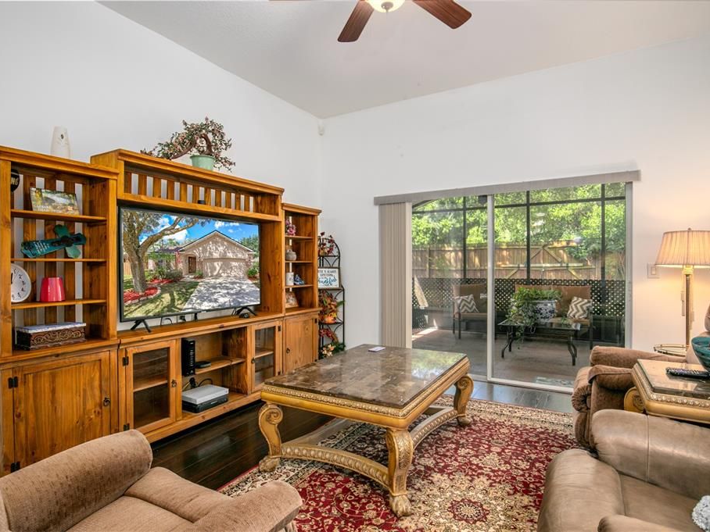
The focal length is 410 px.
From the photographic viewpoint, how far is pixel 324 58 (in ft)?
12.0

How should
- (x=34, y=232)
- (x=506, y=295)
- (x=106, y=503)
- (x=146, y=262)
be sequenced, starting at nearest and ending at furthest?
(x=106, y=503)
(x=34, y=232)
(x=146, y=262)
(x=506, y=295)

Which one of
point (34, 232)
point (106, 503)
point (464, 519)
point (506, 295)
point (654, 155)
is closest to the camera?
point (106, 503)

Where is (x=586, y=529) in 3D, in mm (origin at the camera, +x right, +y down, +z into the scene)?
(646, 737, 1148)

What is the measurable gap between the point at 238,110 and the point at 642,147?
12.2 ft

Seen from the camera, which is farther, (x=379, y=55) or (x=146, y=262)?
(x=379, y=55)

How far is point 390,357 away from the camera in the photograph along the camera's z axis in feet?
9.99

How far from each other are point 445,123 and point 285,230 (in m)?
2.09

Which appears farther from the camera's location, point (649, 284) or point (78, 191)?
point (649, 284)

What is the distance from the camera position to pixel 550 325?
414 centimetres

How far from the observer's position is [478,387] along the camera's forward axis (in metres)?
4.10

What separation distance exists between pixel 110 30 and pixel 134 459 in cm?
302

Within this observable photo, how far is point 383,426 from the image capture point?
207 centimetres

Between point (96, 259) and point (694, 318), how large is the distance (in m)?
4.57

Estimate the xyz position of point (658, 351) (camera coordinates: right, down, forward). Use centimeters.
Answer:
(229, 65, 312)

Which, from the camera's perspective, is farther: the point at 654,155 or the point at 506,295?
the point at 506,295

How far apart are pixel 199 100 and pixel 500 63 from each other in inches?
110

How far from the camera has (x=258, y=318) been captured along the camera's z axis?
363cm

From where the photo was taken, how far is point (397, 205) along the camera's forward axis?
4.71m

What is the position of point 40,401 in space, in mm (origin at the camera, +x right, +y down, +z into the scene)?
(-1711, 739, 2182)

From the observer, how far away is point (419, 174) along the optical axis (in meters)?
4.61

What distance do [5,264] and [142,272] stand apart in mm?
833

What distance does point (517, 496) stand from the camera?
2147 mm
